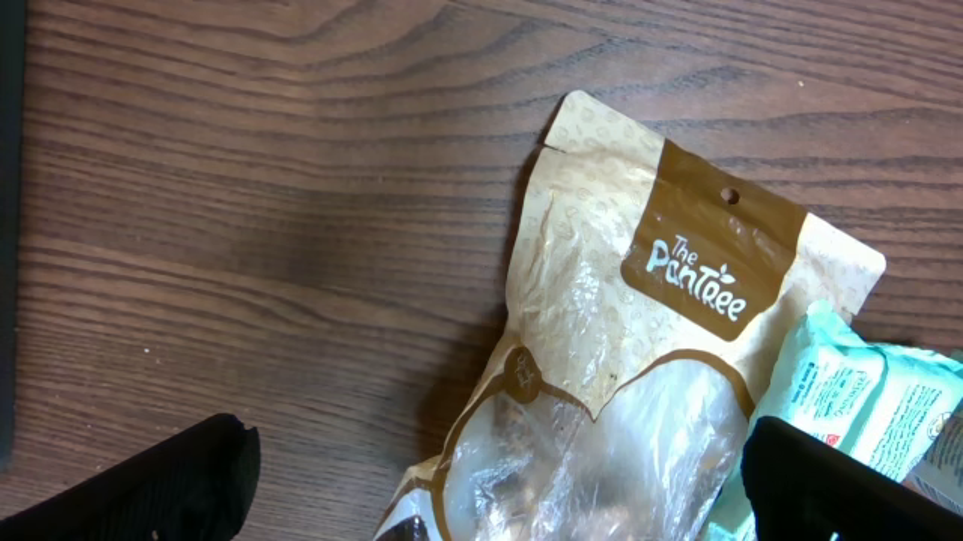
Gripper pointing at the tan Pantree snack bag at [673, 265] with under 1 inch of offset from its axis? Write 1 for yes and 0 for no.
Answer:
0
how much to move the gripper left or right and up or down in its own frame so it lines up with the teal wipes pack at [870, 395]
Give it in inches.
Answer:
You'd move 5.8 inches right and 2.0 inches down.
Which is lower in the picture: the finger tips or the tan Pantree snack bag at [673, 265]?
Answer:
In the picture, the finger tips appear lower than the tan Pantree snack bag at [673, 265].
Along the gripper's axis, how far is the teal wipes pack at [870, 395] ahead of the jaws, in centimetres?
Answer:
It's 7.3 centimetres.
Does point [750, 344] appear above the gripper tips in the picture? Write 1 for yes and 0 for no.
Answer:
1.
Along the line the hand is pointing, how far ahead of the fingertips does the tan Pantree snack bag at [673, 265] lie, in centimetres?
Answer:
9.4 centimetres.
